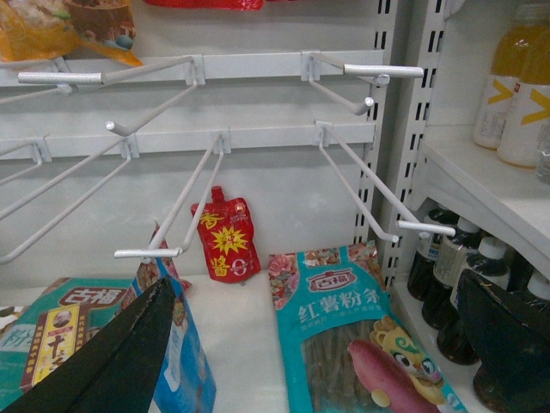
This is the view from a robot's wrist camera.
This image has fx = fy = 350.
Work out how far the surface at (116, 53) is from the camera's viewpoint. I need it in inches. 15.6 inches
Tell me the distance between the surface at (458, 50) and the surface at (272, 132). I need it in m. 0.290 metres
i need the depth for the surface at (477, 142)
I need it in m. 0.516 metres
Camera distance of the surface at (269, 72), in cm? 44.7 centimetres
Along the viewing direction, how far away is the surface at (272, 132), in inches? 19.2 inches
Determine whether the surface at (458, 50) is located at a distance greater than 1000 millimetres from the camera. no
